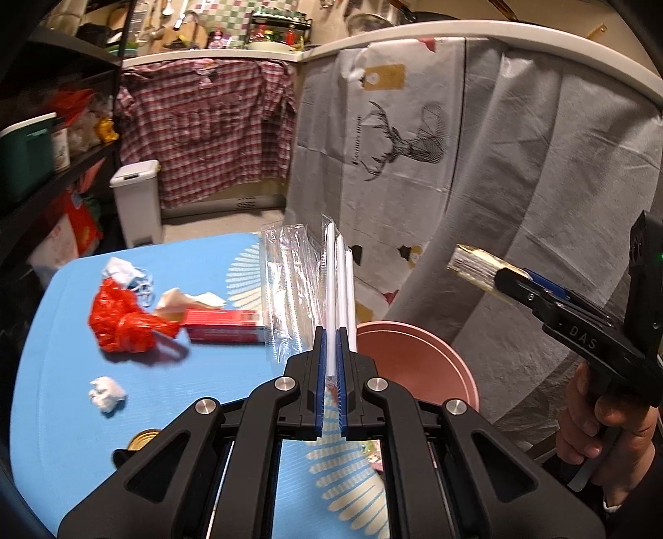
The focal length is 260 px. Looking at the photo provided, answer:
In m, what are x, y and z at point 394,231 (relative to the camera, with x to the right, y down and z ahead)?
(0.138, -0.085, 0.551)

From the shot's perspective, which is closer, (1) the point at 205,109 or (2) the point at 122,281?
(2) the point at 122,281

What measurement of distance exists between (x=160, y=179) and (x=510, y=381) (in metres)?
1.318

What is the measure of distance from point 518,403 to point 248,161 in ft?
4.062

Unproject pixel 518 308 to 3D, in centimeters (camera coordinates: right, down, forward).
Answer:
(29.1, 6.0, 31.9)

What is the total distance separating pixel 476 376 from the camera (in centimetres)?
38.0

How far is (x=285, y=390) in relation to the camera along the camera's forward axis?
7.2cm

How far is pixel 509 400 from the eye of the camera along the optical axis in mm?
298

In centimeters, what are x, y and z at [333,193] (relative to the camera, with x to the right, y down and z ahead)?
(0.5, -22.4, 72.4)

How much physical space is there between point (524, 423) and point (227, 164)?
131.2 centimetres

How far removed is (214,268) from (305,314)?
0.312 m

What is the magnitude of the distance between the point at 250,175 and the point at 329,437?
1.123 m

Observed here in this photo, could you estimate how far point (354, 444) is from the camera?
0.681 ft

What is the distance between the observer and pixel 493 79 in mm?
264

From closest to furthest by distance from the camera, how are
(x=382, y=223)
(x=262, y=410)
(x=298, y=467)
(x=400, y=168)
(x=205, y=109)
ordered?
(x=262, y=410) → (x=298, y=467) → (x=400, y=168) → (x=382, y=223) → (x=205, y=109)

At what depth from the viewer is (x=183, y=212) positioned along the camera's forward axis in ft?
3.593

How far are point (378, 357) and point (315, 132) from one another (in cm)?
76.6

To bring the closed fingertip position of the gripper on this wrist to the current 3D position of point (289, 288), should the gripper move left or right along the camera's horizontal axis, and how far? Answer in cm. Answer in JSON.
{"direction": "left", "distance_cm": 2.5}

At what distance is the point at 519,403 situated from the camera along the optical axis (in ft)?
0.902

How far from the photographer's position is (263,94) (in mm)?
880

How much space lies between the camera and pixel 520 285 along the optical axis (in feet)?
0.482

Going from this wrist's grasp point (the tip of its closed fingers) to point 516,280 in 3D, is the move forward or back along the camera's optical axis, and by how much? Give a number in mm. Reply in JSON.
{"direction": "forward", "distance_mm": 23}

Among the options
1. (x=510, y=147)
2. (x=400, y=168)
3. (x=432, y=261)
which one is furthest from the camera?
(x=400, y=168)

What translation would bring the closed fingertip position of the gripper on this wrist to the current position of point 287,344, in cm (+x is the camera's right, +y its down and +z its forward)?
(-2.3, 0.5, 0.0)

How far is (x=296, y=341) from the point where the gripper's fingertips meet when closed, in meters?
0.019

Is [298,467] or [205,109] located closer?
[298,467]
